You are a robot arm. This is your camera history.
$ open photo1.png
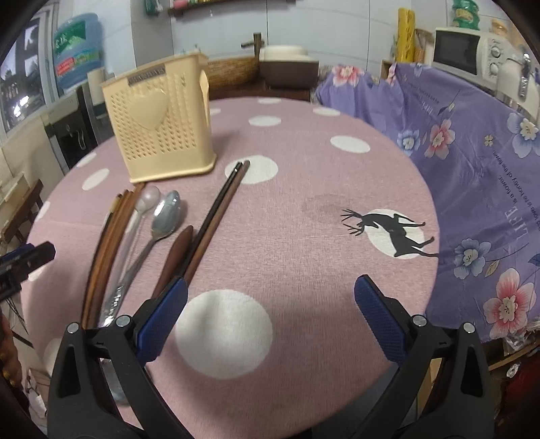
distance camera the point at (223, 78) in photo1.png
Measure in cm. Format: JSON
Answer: {"result_cm": 70.7}
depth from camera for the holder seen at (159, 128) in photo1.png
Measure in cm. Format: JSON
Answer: {"result_cm": 21.4}
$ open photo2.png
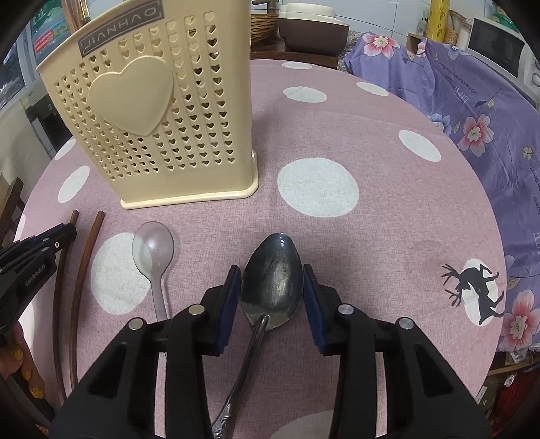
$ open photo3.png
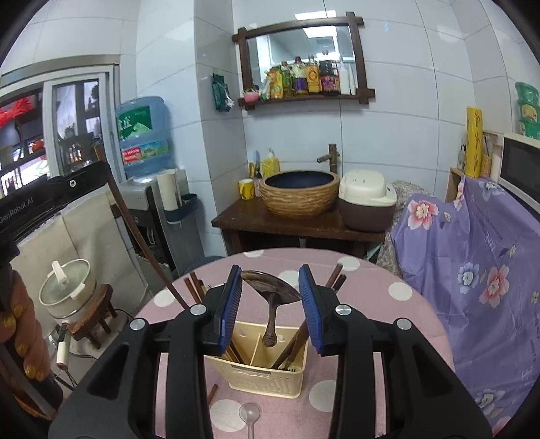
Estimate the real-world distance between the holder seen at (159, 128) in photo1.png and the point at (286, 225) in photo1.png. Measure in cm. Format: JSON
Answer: {"result_cm": 19.4}
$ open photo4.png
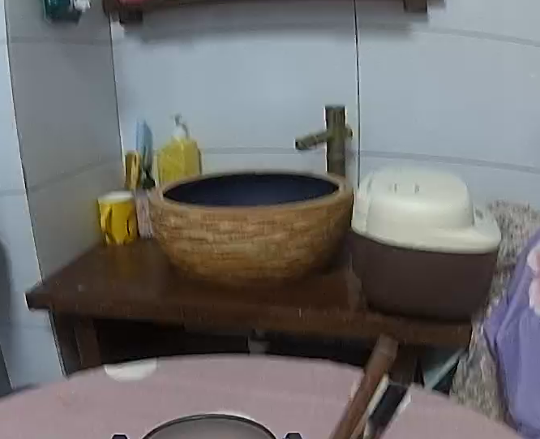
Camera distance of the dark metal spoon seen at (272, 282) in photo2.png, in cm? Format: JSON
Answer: {"result_cm": 10.5}
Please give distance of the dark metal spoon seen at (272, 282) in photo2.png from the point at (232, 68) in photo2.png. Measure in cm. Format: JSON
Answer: {"result_cm": 11.1}
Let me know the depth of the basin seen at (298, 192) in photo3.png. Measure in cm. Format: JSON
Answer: {"result_cm": 81.7}
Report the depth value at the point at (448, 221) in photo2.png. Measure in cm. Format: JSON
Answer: {"result_cm": 15.0}
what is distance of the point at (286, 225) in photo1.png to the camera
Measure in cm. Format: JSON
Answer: {"result_cm": 19.8}
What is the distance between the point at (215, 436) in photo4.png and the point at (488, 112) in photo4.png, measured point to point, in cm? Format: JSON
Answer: {"result_cm": 112.0}
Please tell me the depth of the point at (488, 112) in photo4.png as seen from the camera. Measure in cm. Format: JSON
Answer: {"result_cm": 105.7}
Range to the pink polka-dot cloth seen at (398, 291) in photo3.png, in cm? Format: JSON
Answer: {"result_cm": 45.4}
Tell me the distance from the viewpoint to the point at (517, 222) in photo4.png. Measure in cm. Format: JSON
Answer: {"result_cm": 88.1}
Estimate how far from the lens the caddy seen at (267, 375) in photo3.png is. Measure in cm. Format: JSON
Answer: {"result_cm": 21.3}
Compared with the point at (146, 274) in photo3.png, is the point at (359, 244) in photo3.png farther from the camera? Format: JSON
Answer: {"result": false}
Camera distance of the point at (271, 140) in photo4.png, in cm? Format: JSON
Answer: {"result_cm": 117.4}
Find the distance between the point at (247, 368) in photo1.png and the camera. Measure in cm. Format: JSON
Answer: {"result_cm": 10.8}
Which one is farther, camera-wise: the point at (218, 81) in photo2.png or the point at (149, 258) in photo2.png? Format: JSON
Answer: {"result": "point at (149, 258) in photo2.png"}
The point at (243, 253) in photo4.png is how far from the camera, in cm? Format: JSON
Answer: {"result_cm": 79.8}
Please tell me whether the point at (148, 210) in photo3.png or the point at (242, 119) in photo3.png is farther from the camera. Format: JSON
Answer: {"result": "point at (242, 119) in photo3.png"}
